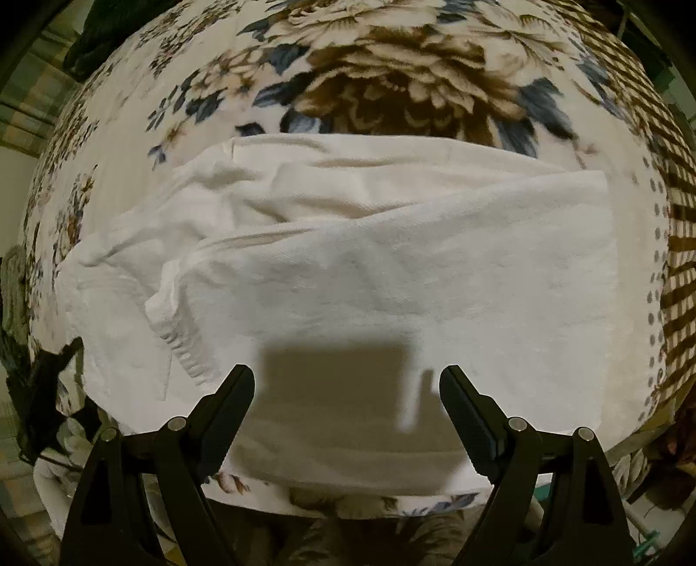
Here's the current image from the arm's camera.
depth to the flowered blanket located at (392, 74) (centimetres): 14
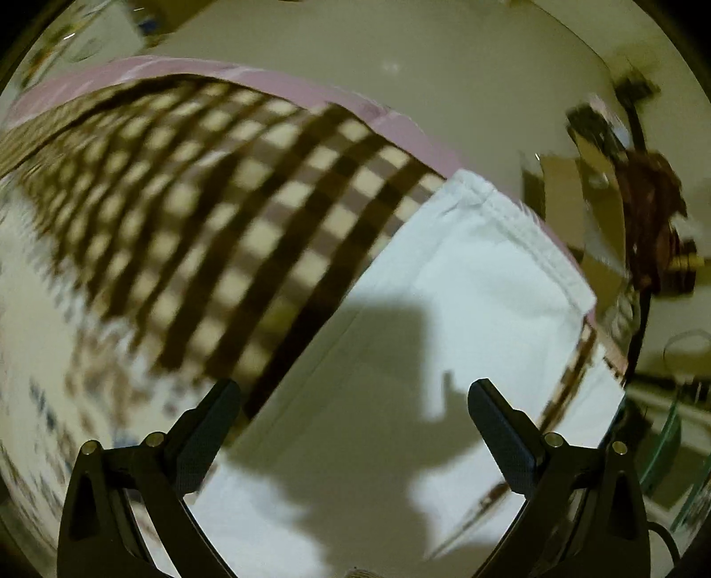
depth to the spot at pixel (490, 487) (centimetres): 15
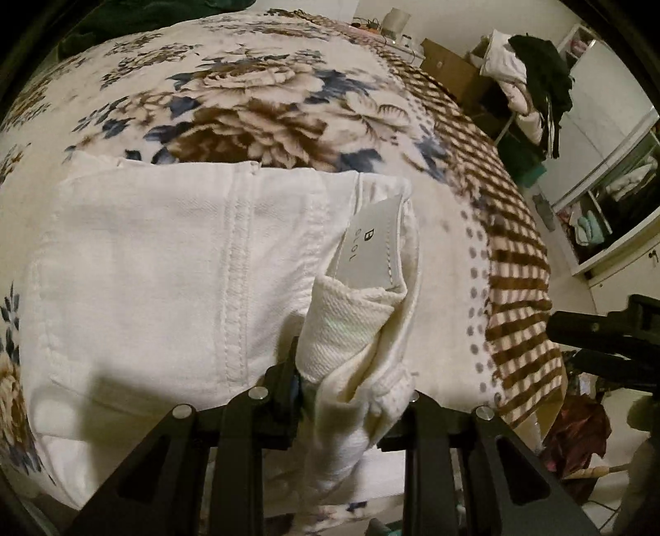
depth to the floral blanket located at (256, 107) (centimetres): 22
